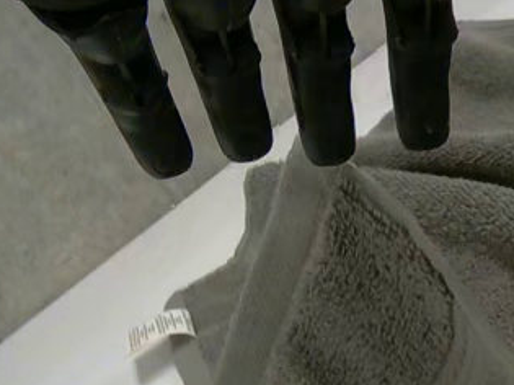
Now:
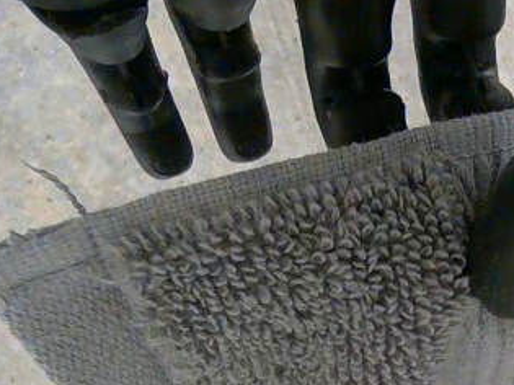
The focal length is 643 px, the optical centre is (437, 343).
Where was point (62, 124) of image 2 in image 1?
out of view
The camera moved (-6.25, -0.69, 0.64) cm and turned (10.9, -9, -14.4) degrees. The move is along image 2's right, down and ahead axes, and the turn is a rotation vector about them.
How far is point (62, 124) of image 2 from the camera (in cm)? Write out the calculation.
Match in image 1: out of view, so can't triangulate
Depth ≈ 56.4 cm
